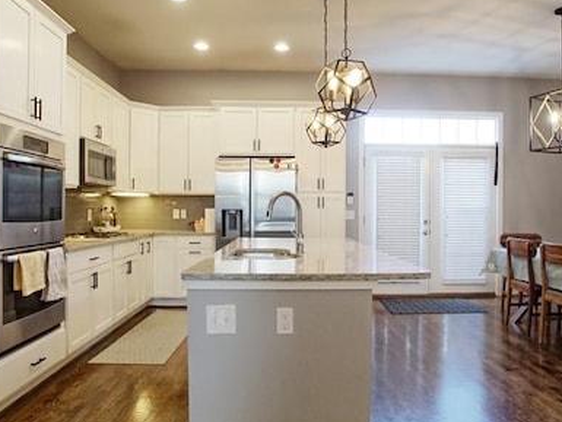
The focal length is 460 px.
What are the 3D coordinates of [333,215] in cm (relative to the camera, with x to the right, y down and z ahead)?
(64, 5, 552)

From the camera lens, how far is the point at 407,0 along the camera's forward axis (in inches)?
151

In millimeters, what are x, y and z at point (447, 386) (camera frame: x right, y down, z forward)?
(1117, 1170, 3038)

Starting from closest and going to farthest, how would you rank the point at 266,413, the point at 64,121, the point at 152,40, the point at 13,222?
the point at 266,413 → the point at 13,222 → the point at 64,121 → the point at 152,40

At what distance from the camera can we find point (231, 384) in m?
2.05

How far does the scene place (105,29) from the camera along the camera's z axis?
15.4ft

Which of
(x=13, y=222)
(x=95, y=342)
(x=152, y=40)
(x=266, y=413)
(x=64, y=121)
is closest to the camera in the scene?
(x=266, y=413)

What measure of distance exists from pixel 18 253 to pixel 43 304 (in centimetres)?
46

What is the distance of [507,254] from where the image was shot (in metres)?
4.67

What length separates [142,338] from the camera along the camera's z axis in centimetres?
429

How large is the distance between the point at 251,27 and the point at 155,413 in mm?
3482

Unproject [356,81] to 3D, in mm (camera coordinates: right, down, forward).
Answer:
(464, -788, 2762)

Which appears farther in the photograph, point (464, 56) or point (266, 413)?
point (464, 56)

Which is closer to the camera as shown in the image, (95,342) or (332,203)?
(95,342)

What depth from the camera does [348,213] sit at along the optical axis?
6028 mm

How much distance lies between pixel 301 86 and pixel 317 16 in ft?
5.74

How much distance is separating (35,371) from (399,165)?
4.70 m

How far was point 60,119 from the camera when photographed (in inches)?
131

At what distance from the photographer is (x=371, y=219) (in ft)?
20.0

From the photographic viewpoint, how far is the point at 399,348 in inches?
153

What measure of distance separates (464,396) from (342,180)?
3.08m

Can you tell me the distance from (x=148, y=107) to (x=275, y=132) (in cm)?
157

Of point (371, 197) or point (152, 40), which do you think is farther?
point (371, 197)
